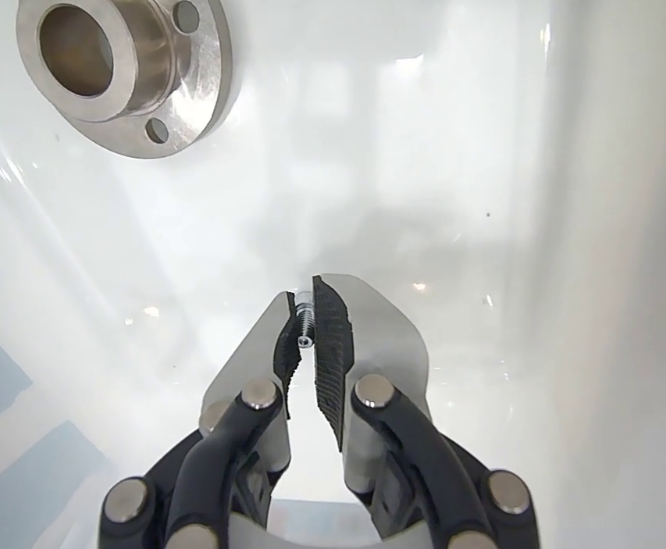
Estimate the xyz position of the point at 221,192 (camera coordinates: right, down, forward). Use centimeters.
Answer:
(-3.8, -2.6, 12.6)

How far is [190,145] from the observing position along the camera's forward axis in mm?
119

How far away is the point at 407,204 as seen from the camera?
11.8 cm

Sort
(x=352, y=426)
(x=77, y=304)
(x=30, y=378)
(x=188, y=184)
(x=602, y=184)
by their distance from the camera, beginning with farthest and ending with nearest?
(x=30, y=378) > (x=77, y=304) > (x=188, y=184) > (x=602, y=184) > (x=352, y=426)

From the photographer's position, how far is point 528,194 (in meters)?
0.111

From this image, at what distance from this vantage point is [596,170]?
104mm

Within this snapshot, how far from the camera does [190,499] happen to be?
2.44 inches

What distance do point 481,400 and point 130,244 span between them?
160 millimetres

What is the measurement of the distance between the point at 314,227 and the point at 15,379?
0.200m

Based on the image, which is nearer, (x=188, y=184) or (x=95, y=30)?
(x=95, y=30)

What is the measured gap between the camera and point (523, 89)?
3.80 inches

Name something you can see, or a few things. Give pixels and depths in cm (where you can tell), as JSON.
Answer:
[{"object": "glossy tray", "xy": [639, 215], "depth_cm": 10.9}, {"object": "small silver threaded screw", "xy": [305, 319]}, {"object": "round metal flange", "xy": [124, 47], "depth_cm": 8.3}]

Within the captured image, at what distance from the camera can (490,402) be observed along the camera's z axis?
16.4 cm

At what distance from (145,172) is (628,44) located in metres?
0.140

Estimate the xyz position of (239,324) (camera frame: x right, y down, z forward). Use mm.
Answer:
(-41, 22, 157)

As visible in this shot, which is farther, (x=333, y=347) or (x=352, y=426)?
(x=333, y=347)

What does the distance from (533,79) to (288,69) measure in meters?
0.063

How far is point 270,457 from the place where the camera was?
0.275ft
